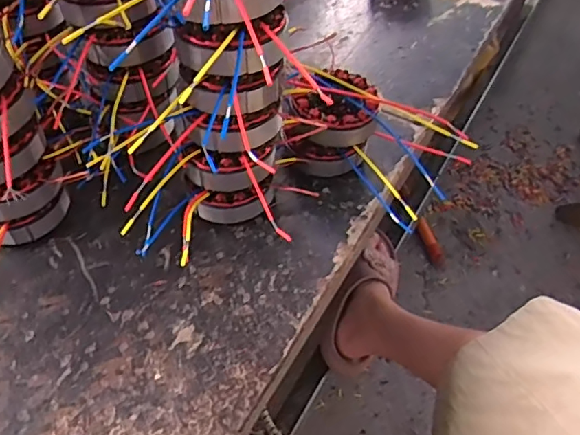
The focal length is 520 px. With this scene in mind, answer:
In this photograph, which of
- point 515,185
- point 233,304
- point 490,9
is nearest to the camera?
point 233,304

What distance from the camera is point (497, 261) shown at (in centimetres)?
111.7

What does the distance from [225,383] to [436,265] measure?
31.17 inches

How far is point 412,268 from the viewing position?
110.1 cm

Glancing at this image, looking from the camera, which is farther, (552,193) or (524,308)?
(552,193)

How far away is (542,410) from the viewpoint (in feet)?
1.714

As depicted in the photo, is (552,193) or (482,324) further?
(552,193)

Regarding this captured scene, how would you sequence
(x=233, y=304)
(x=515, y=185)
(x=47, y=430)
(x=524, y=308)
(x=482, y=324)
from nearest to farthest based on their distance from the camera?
(x=47, y=430)
(x=233, y=304)
(x=524, y=308)
(x=482, y=324)
(x=515, y=185)

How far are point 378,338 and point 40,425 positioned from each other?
1.533 ft

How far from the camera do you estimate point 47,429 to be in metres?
0.376

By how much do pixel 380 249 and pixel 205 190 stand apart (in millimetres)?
487

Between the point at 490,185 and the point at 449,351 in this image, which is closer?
the point at 449,351

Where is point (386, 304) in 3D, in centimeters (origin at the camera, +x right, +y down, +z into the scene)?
(13.6, 12.3, 76.6)

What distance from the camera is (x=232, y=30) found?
0.352m

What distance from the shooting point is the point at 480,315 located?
105.1cm

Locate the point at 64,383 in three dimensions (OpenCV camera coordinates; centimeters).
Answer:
(-17.4, 12.7, 39.6)

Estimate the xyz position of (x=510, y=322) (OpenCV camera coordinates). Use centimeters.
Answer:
(24.6, 11.7, 61.6)

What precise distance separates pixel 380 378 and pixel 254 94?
0.720 metres

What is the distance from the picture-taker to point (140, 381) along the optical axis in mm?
399

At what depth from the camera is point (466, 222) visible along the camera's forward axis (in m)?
1.176

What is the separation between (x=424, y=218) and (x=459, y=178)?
16.6 cm

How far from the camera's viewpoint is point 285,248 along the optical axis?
1.576ft

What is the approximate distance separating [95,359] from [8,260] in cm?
13.9
